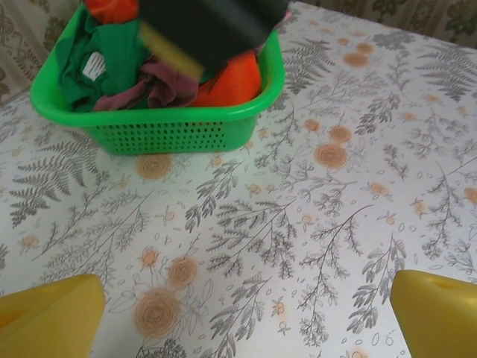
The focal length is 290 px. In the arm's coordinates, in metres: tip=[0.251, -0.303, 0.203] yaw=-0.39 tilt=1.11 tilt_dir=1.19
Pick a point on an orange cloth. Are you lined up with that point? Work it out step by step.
Orange cloth: pixel (237, 85)
Going straight down, the gripper lands at: (252, 355)
Gap right in the picture ≈ -0.008 m
Gap up in the picture ≈ 0.233 m
Picture right, in the arm's axes = (cos(yaw), sin(yaw)) = (cos(-0.39), sin(-0.39)) = (0.925, -0.380)
Picture up, in the arm's axes = (-sin(yaw), cos(yaw)) = (0.380, 0.925)
Move = gap right × picture right + gap up × picture up = -0.008 × (0.925, -0.380) + 0.233 × (0.380, 0.925) = (0.081, 0.219) m
New position = tip + move = (0.251, -0.303) + (0.081, 0.219) = (0.332, -0.084) m
Distance to move = √(0.081² + 0.219²) = 0.233 m
Lined up (within 0.02 m)? 0.233 ≥ 0.02, so no
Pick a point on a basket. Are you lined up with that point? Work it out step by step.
Basket: pixel (220, 128)
Going straight down, the gripper lands at: (252, 355)
Gap right in the picture ≈ -0.028 m
Gap up in the picture ≈ 0.203 m
Picture right, in the arm's axes = (cos(yaw), sin(yaw)) = (cos(-0.39), sin(-0.39)) = (0.925, -0.380)
Picture up, in the arm's axes = (-sin(yaw), cos(yaw)) = (0.380, 0.925)
Move = gap right × picture right + gap up × picture up = -0.028 × (0.925, -0.380) + 0.203 × (0.380, 0.925) = (0.051, 0.198) m
New position = tip + move = (0.251, -0.303) + (0.051, 0.198) = (0.302, -0.105) m
Distance to move = √(0.051² + 0.198²) = 0.204 m
Lined up (within 0.02 m)? 0.204 ≥ 0.02, so no
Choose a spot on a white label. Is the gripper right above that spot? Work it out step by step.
White label: pixel (95, 67)
Going straight down, the gripper lands at: (252, 355)
Gap right in the picture ≈ -0.168 m
Gap up in the picture ≈ 0.267 m
Picture right, in the arm's axes = (cos(yaw), sin(yaw)) = (cos(-0.39), sin(-0.39)) = (0.925, -0.380)
Picture up, in the arm's axes = (-sin(yaw), cos(yaw)) = (0.380, 0.925)
Move = gap right × picture right + gap up × picture up = -0.168 × (0.925, -0.380) + 0.267 × (0.380, 0.925) = (-0.054, 0.311) m
New position = tip + move = (0.251, -0.303) + (-0.054, 0.311) = (0.197, 0.008) m
Distance to move = √((-0.054)² + 0.311²) = 0.316 m
Lined up (within 0.02 m)? 0.316 ≥ 0.02, so no
